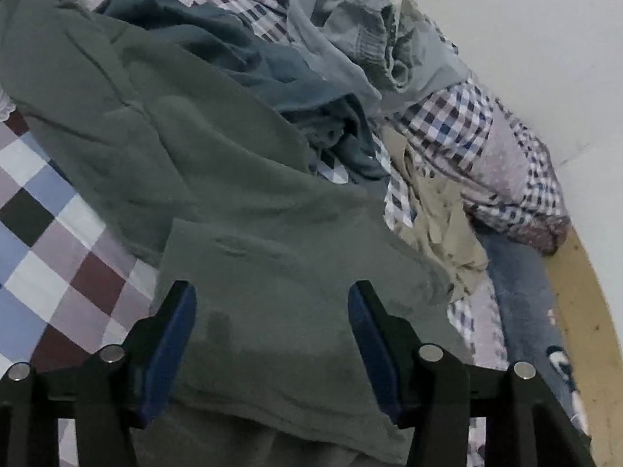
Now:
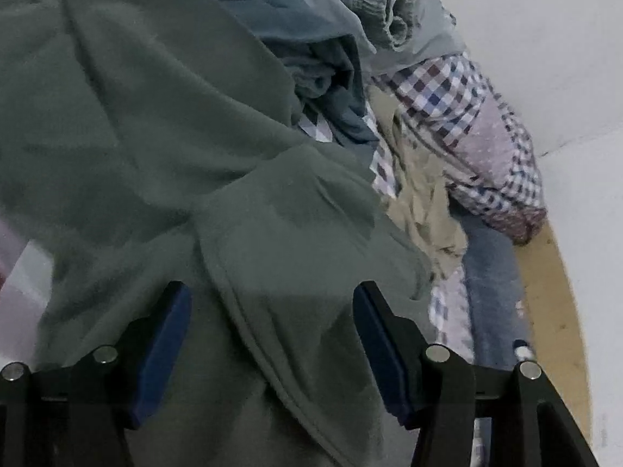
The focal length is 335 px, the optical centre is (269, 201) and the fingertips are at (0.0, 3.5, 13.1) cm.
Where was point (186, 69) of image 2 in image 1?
[230, 143]
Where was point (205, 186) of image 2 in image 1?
[255, 222]
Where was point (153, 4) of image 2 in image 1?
[201, 97]
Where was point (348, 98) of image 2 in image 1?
[359, 143]
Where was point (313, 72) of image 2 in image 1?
[326, 127]
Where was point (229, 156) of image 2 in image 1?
[270, 199]
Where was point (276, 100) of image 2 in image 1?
[296, 157]
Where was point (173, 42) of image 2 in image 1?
[218, 123]
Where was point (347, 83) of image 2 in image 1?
[356, 131]
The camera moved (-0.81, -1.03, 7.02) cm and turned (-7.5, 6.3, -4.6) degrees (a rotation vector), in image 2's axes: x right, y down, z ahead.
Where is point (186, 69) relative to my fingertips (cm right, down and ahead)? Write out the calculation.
Match in image 1: (230, 143)
Lens distortion: too large to triangulate
Estimated depth ≈ 14.9 cm
Right of the camera ≈ -4.0 cm
Down from the camera ≈ -6.4 cm
Offset = (right, down, depth) − fingertips = (-4.0, -6.4, 14.9) − (0.0, 3.5, 13.1) = (-4.0, -9.9, 1.8) cm
Would closing now pinch that exact spot? no
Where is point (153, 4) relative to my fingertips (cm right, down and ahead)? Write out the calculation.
Match in image 1: (201, 97)
Lens distortion: too large to triangulate
Estimated depth ≈ 14.1 cm
Right of the camera ≈ -6.0 cm
Down from the camera ≈ -10.1 cm
Offset = (right, down, depth) − fingertips = (-6.0, -10.1, 14.1) − (0.0, 3.5, 13.1) = (-6.0, -13.6, 1.0) cm
Would closing now pinch that exact spot? no
